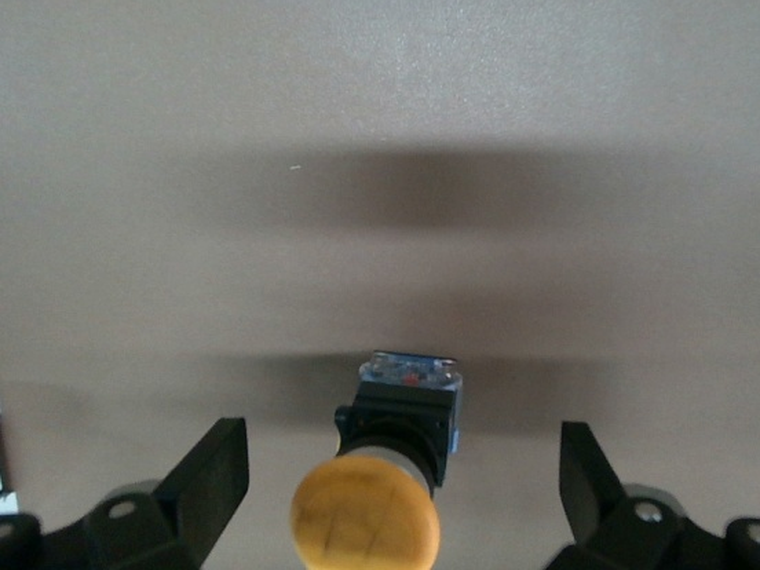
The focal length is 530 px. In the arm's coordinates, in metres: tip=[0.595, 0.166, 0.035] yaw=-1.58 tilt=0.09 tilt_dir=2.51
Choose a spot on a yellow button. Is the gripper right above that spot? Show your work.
Yellow button: pixel (371, 503)
Where the gripper would land: (408, 435)
Error right in the picture ≈ -0.005 m
Error up in the picture ≈ 0.005 m, ignoring height (the point only appears below the landing spot because of the viewpoint)
Picture right, in the arm's axes = (cos(yaw), sin(yaw)) = (cos(-1.58), sin(-1.58)) = (-0.009, -1.000)
Picture up, in the arm's axes = (-sin(yaw), cos(yaw)) = (1.000, -0.009)
Move = error right * picture right + error up * picture up = -0.005 * (-0.009, -1.000) + 0.005 * (1.000, -0.009) = (0.005, 0.005) m
Goal = tip + move = (0.595, 0.166) + (0.005, 0.005) = (0.600, 0.171) m
Length of the move = sqrt(0.005^2 + 0.005^2) = 0.007 m
Lined up (within 0.02 m)? 0.007 < 0.02, so yes
